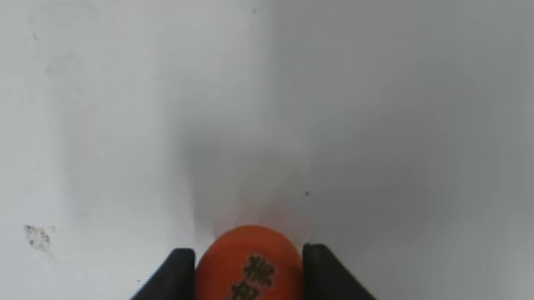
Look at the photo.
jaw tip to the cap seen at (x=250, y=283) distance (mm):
9
